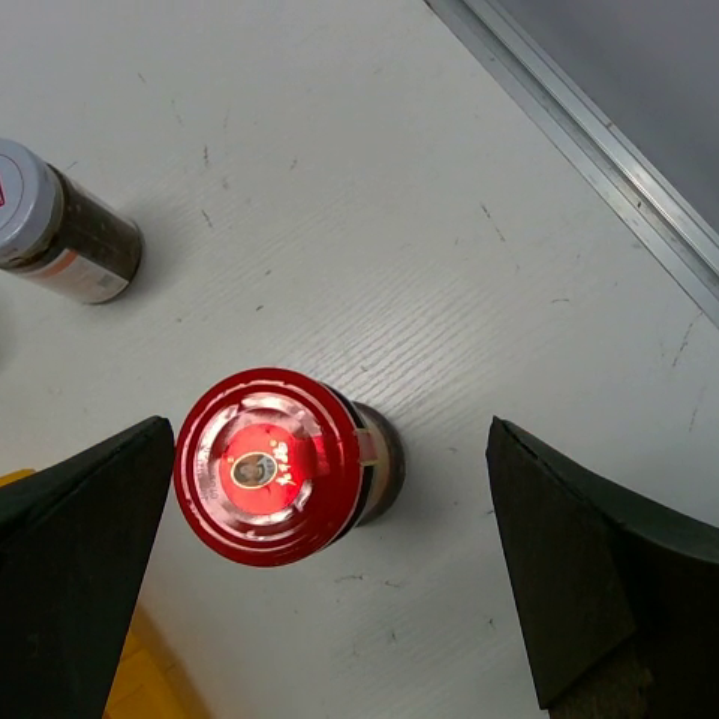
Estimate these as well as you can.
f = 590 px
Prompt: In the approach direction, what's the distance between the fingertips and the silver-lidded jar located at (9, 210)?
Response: About 6.0 inches, forward only.

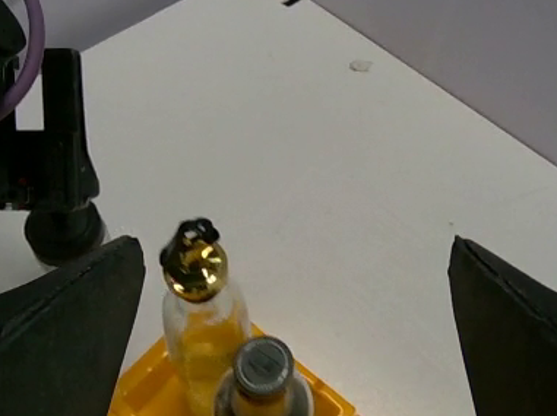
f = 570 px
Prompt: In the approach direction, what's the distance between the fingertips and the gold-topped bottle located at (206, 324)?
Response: About 2.8 inches, forward only.

